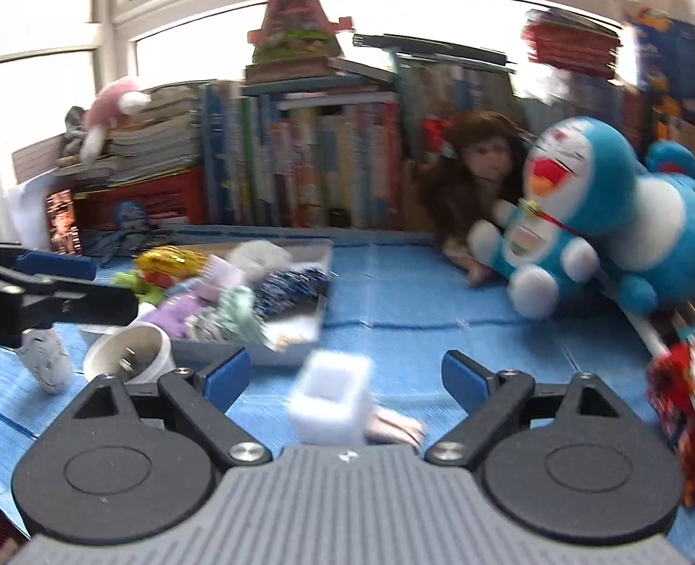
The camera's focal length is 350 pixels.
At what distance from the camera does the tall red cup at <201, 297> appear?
not in this picture
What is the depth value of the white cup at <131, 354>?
0.231 metres
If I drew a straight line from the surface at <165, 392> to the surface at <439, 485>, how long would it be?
0.066 metres
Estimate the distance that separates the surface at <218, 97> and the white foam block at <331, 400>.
0.533 metres
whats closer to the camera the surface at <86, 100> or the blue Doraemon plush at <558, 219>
the blue Doraemon plush at <558, 219>
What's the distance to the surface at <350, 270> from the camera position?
0.490 metres
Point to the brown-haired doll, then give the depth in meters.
<479, 173>, 0.454 metres
